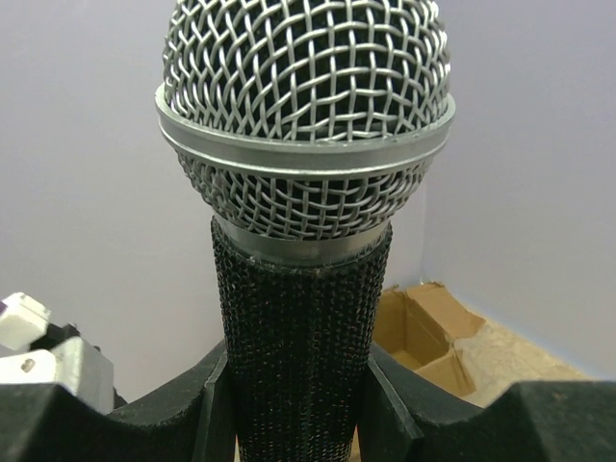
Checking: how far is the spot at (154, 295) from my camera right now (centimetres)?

55.1

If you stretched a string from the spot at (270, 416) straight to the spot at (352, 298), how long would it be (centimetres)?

3.9

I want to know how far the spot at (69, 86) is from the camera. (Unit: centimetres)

41.6

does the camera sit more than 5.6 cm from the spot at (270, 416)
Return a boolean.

True

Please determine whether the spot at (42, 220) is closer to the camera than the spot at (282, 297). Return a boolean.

False

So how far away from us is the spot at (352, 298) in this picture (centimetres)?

8.1

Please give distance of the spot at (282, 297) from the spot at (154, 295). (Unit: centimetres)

51.9

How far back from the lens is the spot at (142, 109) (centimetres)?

46.1

